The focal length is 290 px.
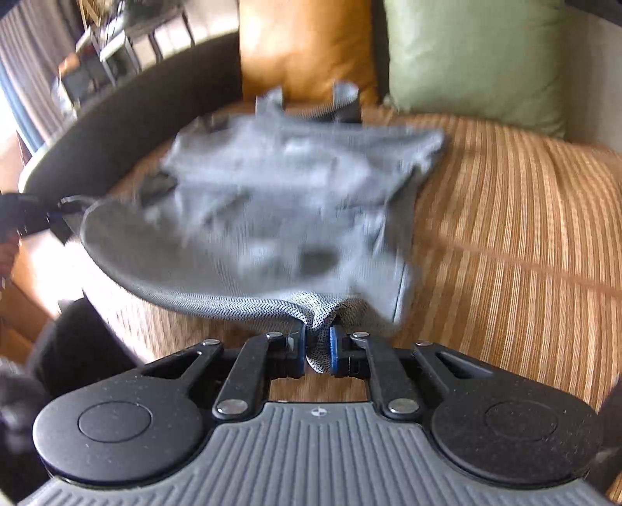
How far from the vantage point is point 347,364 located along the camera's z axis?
0.093 m

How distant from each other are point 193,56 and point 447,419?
3.090 feet

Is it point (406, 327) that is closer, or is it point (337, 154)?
point (406, 327)

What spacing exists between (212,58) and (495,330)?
0.935 m

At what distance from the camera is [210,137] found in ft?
1.646

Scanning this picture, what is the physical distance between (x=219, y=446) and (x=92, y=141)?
0.765 meters

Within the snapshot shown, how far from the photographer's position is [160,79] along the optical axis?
584 mm

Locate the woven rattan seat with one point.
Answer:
(505, 218)

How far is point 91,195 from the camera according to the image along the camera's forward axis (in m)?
0.532

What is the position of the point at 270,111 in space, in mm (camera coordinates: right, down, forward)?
(-89, -288, 491)

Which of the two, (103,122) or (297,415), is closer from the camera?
(297,415)

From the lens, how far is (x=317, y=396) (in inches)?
7.17

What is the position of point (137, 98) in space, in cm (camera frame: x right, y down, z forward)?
(-47.0, -42.8, 55.3)

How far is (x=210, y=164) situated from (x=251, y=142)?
3.10 inches

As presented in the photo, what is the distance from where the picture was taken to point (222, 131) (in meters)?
0.509

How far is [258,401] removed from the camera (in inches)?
2.50

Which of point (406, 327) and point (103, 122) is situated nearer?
point (406, 327)

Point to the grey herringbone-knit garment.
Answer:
[280, 218]

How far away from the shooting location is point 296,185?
1.187 ft
